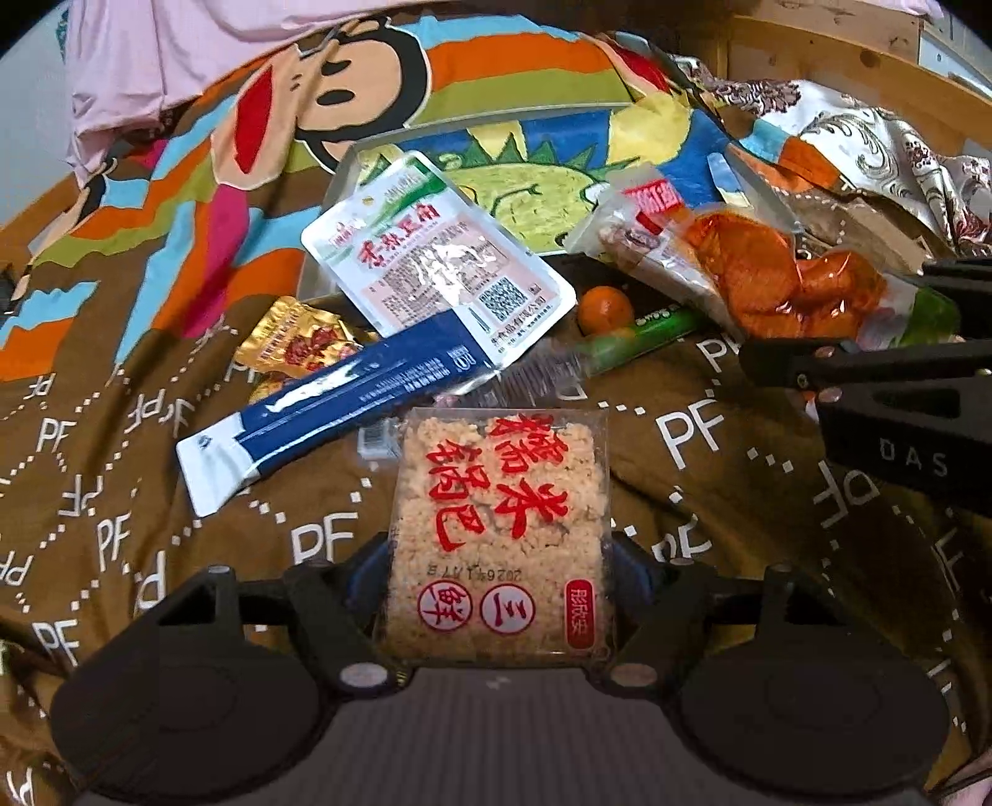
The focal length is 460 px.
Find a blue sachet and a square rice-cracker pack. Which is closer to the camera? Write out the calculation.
Blue sachet: pixel (348, 397), depth ~ 21.5 cm
Square rice-cracker pack: pixel (499, 532), depth ~ 13.4 cm
Compare the depths: 13.4 < 21.5
Closer to the camera: square rice-cracker pack
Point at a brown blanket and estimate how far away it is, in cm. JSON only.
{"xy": [682, 447], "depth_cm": 18.5}
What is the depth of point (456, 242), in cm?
25.3
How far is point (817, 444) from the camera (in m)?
0.168
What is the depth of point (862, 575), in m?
0.135
